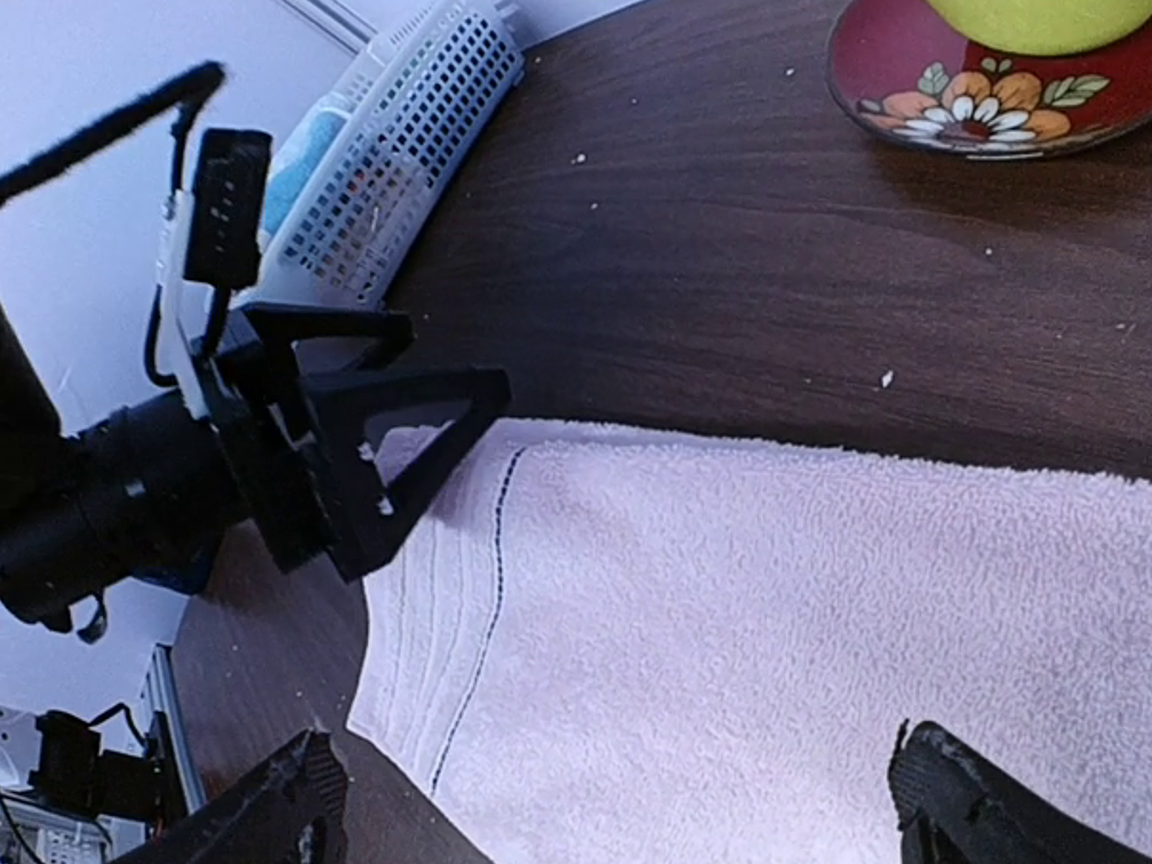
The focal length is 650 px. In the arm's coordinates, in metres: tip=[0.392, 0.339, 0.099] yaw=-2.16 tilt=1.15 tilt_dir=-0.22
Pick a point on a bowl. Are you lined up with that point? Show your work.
Bowl: at (920, 84)
Spot straight below the gripper: (812, 778)
Offset right in the picture ≈ 0.100 m
Offset up in the picture ≈ 0.214 m
Picture right, in the arm's axes = (cos(yaw), sin(yaw)) = (cos(-2.16), sin(-2.16)) = (-0.556, -0.831)
Picture up, in the arm's axes = (-sin(yaw), cos(yaw)) = (0.831, -0.556)
Move = offset right × picture right + offset up × picture up = 0.100 × (-0.556, -0.831) + 0.214 × (0.831, -0.556) = (0.122, -0.202) m
New position = tip + move = (0.392, 0.339) + (0.122, -0.202) = (0.514, 0.137) m
Distance to move = √(0.122² + (-0.202)²) = 0.236 m
Lined up (within 0.02 m)? 0.236 ≥ 0.02, so no
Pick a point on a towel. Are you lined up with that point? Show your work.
Towel: at (653, 651)
Spot straight below the gripper: (812, 778)
Offset right in the picture ≈ -0.045 m
Offset up in the picture ≈ 0.043 m
Picture right, in the arm's axes = (cos(yaw), sin(yaw)) = (cos(-2.16), sin(-2.16)) = (-0.556, -0.831)
Picture up, in the arm's axes = (-sin(yaw), cos(yaw)) = (0.831, -0.556)
Move = offset right × picture right + offset up × picture up = -0.045 × (-0.556, -0.831) + 0.043 × (0.831, -0.556) = (0.061, 0.013) m
New position = tip + move = (0.392, 0.339) + (0.061, 0.013) = (0.453, 0.352) m
Distance to move = √(0.061² + 0.013²) = 0.062 m
Lined up (within 0.02 m)? 0.062 ≥ 0.02, so no
